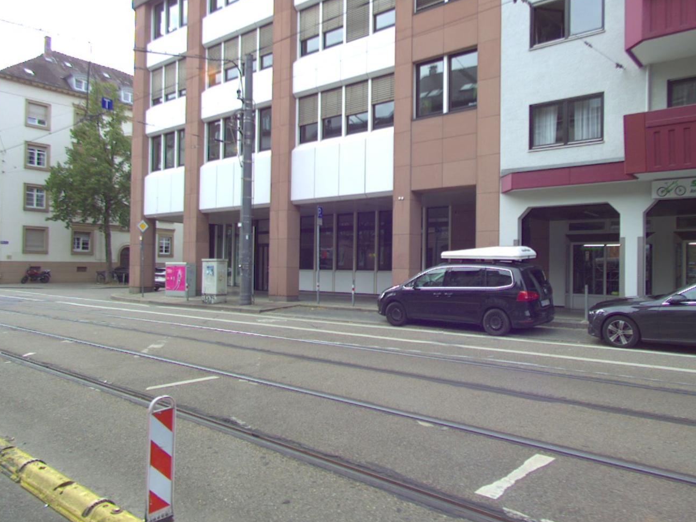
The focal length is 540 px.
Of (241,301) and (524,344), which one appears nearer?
(524,344)

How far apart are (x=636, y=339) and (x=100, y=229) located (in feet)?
146

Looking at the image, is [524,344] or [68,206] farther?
[68,206]

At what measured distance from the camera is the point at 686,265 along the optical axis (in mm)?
15189

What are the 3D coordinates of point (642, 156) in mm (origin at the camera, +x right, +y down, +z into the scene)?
(6469, -2228, 11549)

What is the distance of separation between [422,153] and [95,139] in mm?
30930

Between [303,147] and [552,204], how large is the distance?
1004 centimetres

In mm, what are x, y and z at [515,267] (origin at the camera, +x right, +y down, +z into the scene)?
(3923, 163, 12388)

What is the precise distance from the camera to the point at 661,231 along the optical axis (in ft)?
52.2

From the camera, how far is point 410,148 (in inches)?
671

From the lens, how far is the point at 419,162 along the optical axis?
55.2ft

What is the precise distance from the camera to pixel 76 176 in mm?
38479

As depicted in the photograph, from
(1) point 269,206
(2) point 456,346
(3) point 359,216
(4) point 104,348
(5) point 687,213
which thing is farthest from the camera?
(3) point 359,216

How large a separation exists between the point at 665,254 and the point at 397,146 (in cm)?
878

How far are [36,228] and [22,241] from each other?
54.9 inches

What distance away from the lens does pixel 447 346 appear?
1044cm

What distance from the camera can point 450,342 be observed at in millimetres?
11034

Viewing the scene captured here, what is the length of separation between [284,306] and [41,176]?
32340mm

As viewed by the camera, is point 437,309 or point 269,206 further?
point 269,206

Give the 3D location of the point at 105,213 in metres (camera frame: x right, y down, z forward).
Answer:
(-18.43, -3.53, 41.21)

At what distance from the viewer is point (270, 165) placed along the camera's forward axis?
70.7 feet

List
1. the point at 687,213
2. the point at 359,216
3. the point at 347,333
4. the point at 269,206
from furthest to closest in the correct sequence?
the point at 359,216
the point at 269,206
the point at 687,213
the point at 347,333

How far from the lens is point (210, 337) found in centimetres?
1134
